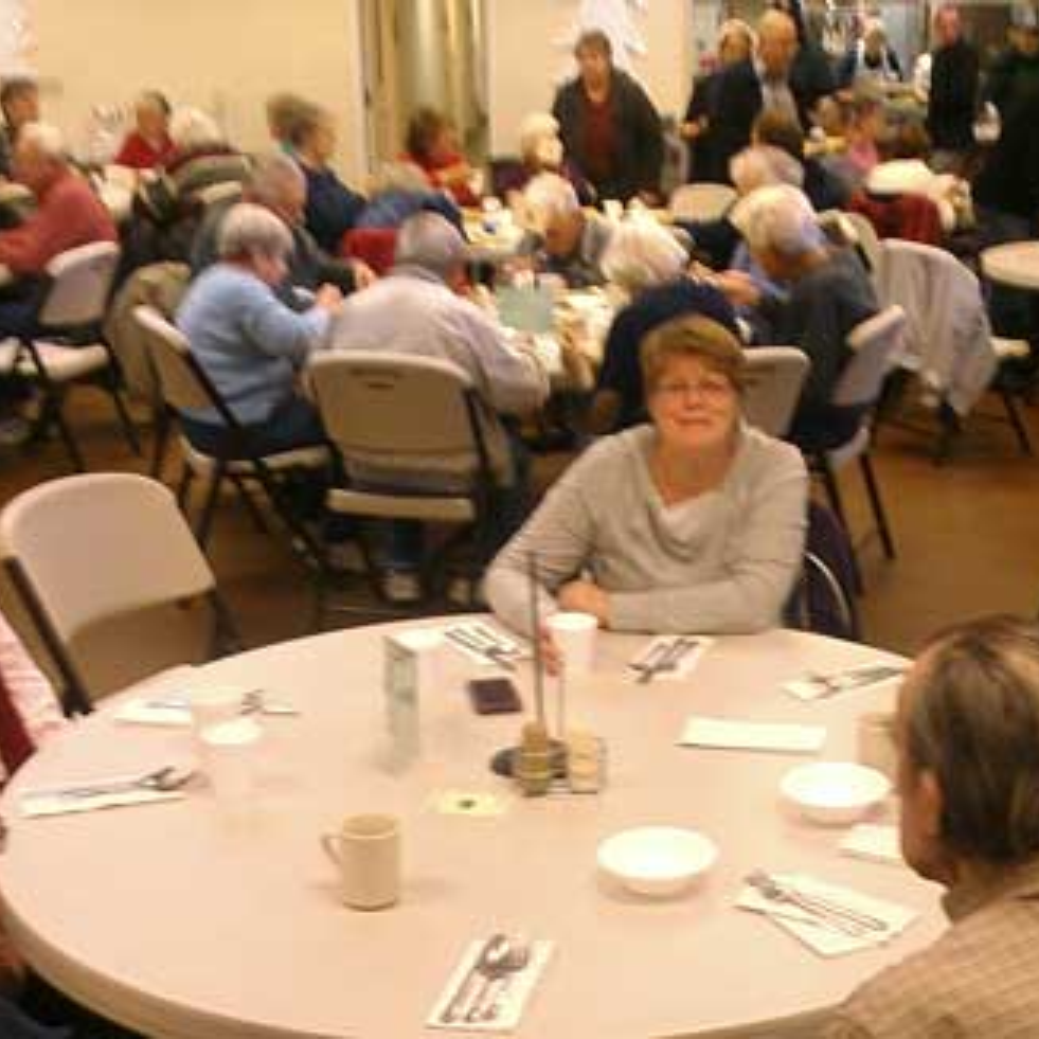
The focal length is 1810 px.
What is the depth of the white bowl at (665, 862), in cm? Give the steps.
Edges: (594, 858), (718, 858)
Actual size ≈ 14.7 cm
Apparent size = 718 - 594 = 124 px
Depth = focal length · actual size / apparent size = 1810 · 14.7 / 124 = 214.6 cm
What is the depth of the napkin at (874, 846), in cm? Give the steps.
Edges: (837, 841), (900, 847)
Actual size ≈ 7.8 cm
Apparent size = √((900 - 837)² + (847 - 841)²) = 63 px
Depth = focal length · actual size / apparent size = 1810 · 7.8 / 63 = 224.1 cm
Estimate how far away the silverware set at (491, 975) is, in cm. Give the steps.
Edges: (505, 933), (468, 1029)
Actual size ≈ 11.0 cm
Apparent size = √((505 - 468)² + (1029 - 933)²) = 103 px
Depth = focal length · actual size / apparent size = 1810 · 11.0 / 103 = 193.3 cm
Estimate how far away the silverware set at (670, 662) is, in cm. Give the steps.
Edges: (628, 666), (702, 648)
Actual size ≈ 12.1 cm
Apparent size = √((702 - 628)² + (666 - 648)²) = 76 px
Depth = focal length · actual size / apparent size = 1810 · 12.1 / 76 = 288.2 cm
